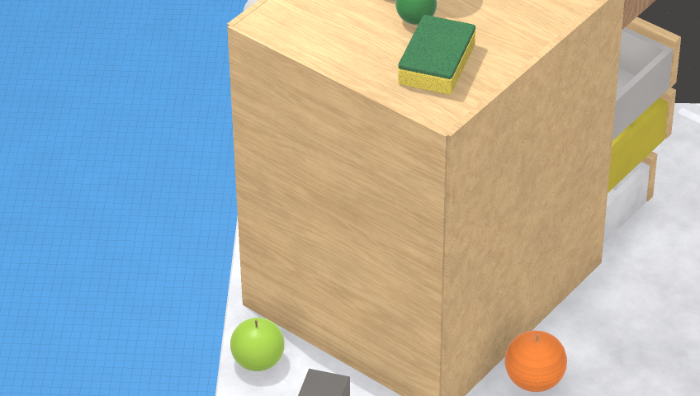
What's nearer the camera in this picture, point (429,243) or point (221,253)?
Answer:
Point (429,243).
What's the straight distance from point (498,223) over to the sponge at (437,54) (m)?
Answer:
Around 0.23 m.
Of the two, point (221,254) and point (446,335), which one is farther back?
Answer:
Point (221,254).
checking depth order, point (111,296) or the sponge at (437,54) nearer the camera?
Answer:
The sponge at (437,54).
